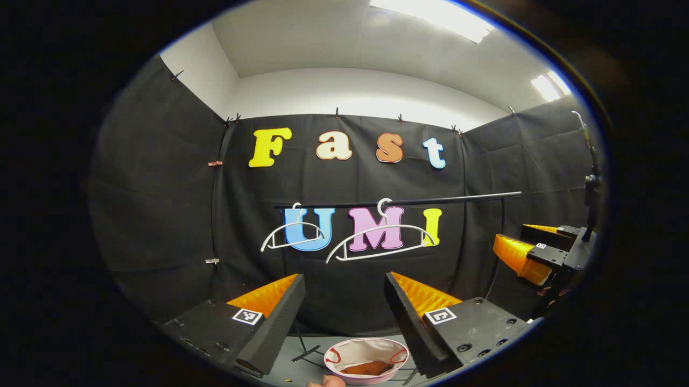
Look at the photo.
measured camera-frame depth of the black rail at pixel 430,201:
44.9 cm
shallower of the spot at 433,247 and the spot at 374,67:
the spot at 433,247
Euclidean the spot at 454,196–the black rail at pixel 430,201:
89.5 cm
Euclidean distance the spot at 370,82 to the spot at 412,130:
100.1 cm
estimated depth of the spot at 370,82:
156.1 cm
